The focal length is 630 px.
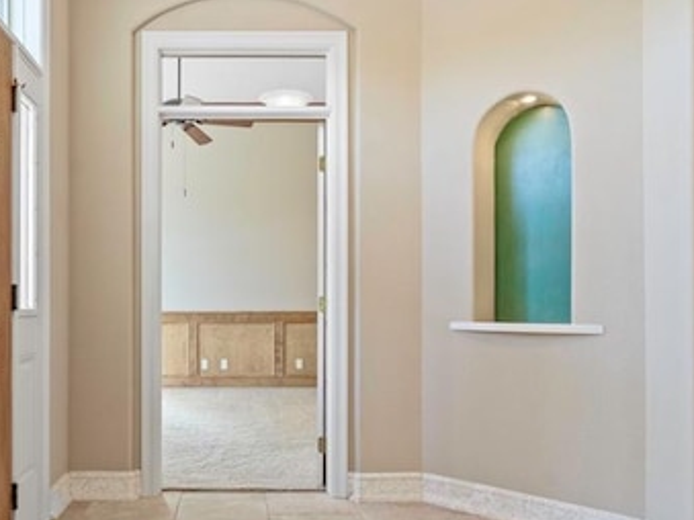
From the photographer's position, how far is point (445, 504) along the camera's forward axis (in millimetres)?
3425

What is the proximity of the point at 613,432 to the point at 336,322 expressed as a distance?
4.61 ft

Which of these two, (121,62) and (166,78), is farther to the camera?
(166,78)

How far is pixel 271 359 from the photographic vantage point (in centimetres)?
800

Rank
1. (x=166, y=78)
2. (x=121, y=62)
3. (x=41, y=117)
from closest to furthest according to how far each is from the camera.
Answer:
(x=41, y=117) → (x=121, y=62) → (x=166, y=78)

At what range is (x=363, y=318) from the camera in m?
3.52

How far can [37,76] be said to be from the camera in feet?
9.22

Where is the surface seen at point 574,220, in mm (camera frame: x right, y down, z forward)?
(1044, -177, 3240)

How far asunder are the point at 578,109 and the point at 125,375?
104 inches

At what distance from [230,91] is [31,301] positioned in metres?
2.34

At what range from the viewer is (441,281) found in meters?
3.54

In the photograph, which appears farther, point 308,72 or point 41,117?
point 308,72

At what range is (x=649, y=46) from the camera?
3043 millimetres

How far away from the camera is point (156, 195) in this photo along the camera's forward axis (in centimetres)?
343

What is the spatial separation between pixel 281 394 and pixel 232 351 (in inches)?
37.9

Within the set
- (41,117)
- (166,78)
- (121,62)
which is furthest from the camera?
(166,78)

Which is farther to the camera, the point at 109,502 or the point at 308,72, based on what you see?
the point at 308,72

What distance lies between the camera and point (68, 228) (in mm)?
3228

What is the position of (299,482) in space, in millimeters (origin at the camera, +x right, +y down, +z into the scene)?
(-301, 1381, 3804)

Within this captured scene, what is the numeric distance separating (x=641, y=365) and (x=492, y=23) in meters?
1.83

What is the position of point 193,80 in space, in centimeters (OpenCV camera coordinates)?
(-117, -134, 467)

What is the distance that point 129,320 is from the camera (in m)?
3.31

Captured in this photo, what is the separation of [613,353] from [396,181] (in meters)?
1.37
